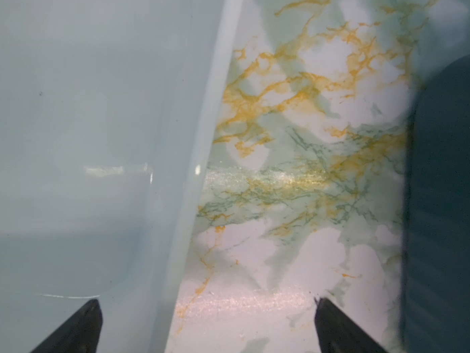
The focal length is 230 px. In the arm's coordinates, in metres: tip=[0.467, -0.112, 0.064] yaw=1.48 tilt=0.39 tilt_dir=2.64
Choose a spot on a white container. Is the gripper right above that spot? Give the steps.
White container: at (48, 101)
Going straight down, the gripper lands at: (192, 259)
Offset right in the image ≈ -0.073 m
Offset up in the image ≈ 0.086 m
Image right, in the arm's axes = (cos(yaw), sin(yaw)) = (cos(1.48), sin(1.48)) = (0.091, 0.996)
Image up, in the arm's axes = (-sin(yaw), cos(yaw)) = (-0.996, 0.091)
Move = offset right * image right + offset up * image up = -0.073 * (0.091, 0.996) + 0.086 * (-0.996, 0.091) = (-0.092, -0.065) m
Goal = tip + move = (0.467, -0.112) + (-0.092, -0.065) = (0.375, -0.177) m
Distance to move = sqrt((-0.092)^2 + (-0.065)^2) = 0.113 m
Lined up (within 0.02 m)? 0.113 >= 0.02, so no
